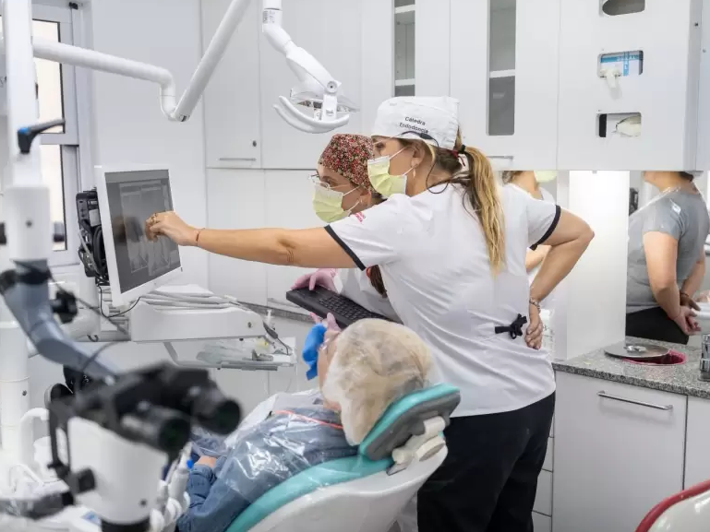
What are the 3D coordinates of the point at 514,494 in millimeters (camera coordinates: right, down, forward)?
(399, 572, 2052)

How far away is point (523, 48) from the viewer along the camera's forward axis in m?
2.55

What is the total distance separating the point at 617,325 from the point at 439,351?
1229mm

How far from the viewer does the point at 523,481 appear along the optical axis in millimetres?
2041

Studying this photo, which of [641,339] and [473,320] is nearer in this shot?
[473,320]

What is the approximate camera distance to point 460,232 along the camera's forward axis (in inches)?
75.4

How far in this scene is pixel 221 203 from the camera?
3.73 m

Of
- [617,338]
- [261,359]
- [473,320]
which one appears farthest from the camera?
[617,338]

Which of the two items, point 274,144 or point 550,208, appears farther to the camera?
point 274,144

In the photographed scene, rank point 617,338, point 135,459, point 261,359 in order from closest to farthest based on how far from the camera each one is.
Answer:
1. point 135,459
2. point 261,359
3. point 617,338

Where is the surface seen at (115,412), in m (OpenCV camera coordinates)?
(-0.25, 0.16, 0.87)

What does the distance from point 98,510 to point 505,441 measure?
1.14 m

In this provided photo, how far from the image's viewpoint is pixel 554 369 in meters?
2.68

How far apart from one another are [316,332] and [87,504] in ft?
3.63

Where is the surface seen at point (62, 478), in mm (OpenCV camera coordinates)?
(-397, 289, 1111)

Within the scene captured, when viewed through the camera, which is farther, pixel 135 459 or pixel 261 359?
pixel 261 359

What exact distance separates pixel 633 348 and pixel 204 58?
5.75 feet

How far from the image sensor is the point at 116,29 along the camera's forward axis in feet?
11.3

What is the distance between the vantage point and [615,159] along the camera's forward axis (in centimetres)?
239

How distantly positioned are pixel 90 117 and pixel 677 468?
103 inches

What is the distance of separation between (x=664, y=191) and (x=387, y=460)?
2053 mm

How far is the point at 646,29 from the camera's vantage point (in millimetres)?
2293

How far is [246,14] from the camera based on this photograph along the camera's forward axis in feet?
11.2
